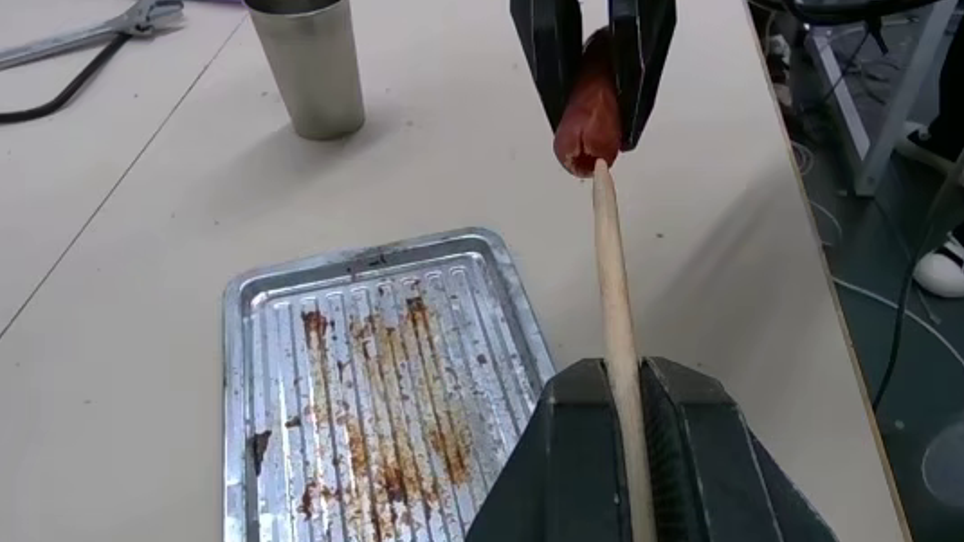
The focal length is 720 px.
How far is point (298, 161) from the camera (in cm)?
43.6
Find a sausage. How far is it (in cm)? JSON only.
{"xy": [586, 135], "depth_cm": 15.1}
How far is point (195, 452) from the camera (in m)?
0.288
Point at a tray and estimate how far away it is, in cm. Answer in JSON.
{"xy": [390, 368], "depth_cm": 31.6}
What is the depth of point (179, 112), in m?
0.475
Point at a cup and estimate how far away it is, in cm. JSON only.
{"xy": [298, 9], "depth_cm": 41.8}
